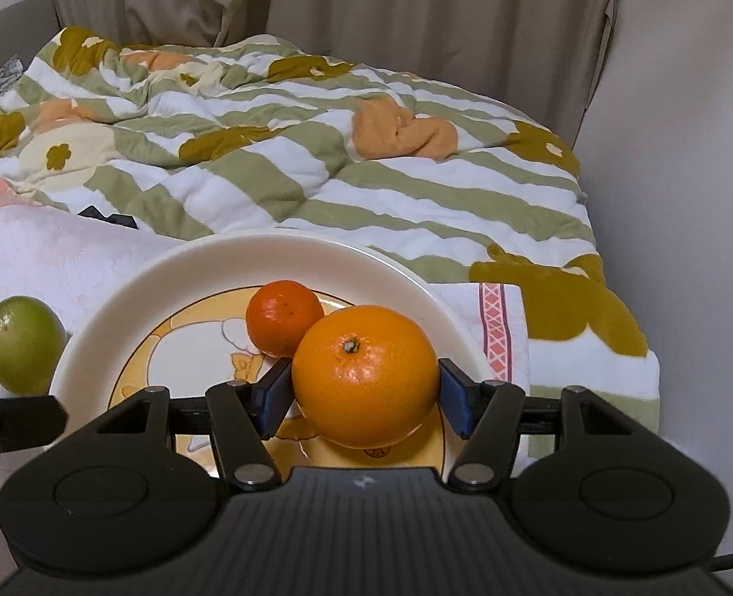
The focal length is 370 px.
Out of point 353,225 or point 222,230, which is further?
point 353,225

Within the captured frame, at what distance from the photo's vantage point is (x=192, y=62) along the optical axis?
0.813m

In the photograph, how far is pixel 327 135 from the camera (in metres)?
0.600

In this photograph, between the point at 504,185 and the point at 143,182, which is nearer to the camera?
the point at 143,182

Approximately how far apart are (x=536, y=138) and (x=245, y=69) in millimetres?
768

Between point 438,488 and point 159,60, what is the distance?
1153 mm

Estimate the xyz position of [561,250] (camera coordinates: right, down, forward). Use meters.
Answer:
(0.304, -0.070, 0.526)

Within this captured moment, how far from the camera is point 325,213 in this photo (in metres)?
0.547

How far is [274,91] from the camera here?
0.769 m

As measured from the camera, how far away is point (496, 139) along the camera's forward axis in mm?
735

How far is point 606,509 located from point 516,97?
4.385ft

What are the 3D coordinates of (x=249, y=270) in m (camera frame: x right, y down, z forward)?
(-0.063, -0.015, 0.198)

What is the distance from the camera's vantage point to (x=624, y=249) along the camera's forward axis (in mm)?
686

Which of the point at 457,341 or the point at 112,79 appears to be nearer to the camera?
the point at 457,341

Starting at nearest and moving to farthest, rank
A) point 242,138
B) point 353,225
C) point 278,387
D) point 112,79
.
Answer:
point 278,387 → point 353,225 → point 242,138 → point 112,79

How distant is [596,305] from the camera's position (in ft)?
1.134

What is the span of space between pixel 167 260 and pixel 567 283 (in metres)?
0.377

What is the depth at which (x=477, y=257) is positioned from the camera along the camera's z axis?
0.440 meters

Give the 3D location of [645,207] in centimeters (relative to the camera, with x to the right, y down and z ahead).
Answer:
(58.9, -18.0, 61.3)

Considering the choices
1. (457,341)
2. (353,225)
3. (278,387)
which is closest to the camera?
(278,387)

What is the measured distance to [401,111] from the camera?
721mm

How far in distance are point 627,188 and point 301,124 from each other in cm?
72.5

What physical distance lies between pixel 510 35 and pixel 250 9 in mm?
864
